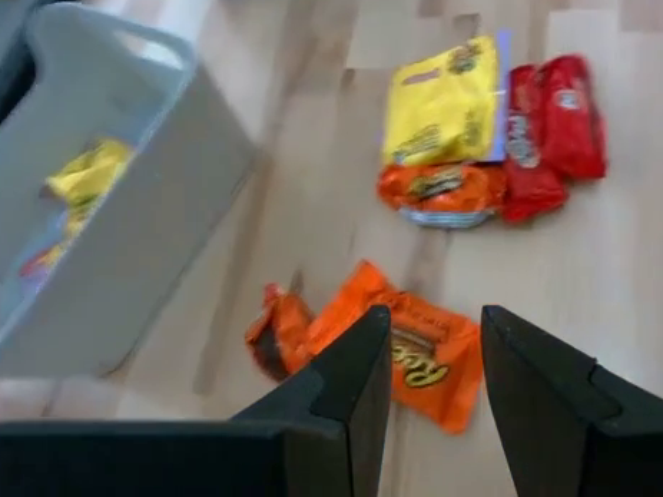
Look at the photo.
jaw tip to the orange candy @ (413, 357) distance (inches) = 4.5
